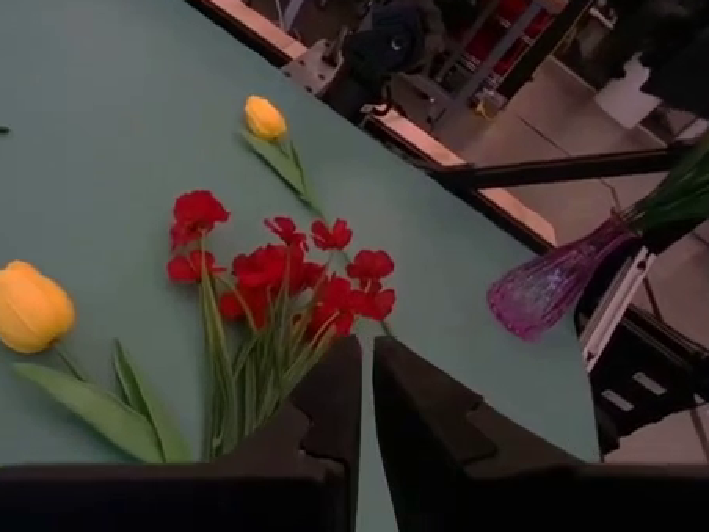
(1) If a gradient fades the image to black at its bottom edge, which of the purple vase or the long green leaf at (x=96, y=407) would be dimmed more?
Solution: The long green leaf
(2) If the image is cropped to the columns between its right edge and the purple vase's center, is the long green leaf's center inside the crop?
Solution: No
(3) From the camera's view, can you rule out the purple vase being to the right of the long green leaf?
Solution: No
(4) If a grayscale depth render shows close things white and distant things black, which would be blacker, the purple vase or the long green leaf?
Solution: The purple vase
